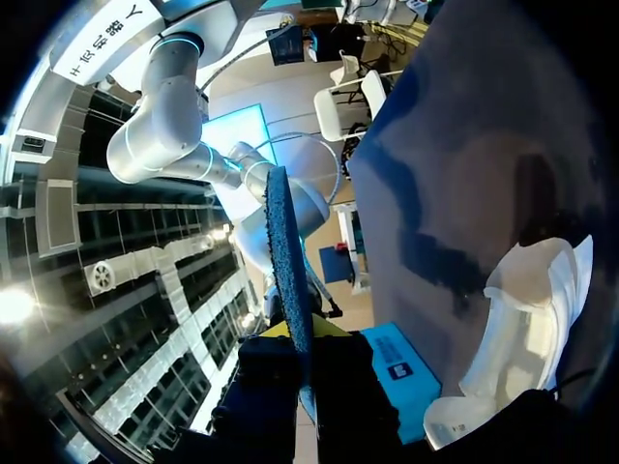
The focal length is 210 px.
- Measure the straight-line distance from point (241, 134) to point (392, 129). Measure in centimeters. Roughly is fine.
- Roughly 141 cm in a straight line.
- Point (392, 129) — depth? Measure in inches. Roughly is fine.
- Roughly 15 in.
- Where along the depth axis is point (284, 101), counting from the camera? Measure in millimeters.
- About 1828 mm from the camera.
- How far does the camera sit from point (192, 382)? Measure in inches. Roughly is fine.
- Roughly 141 in.
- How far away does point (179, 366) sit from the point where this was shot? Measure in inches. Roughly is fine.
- The camera is 134 in from point (179, 366).
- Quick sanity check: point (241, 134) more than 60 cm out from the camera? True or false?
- true
